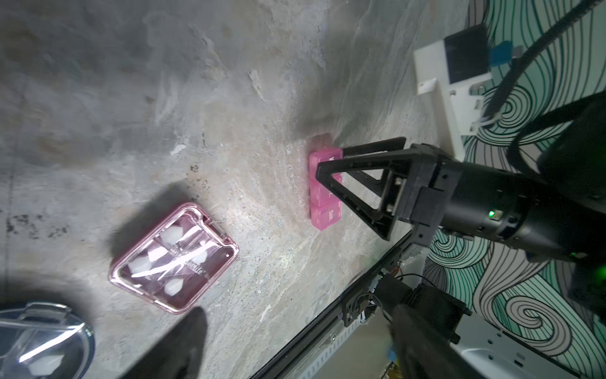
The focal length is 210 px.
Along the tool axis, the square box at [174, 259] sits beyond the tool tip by 0.059 m.
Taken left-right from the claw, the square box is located 0.094 m left.
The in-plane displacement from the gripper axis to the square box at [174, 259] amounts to 0.094 m left and 0.026 m down.
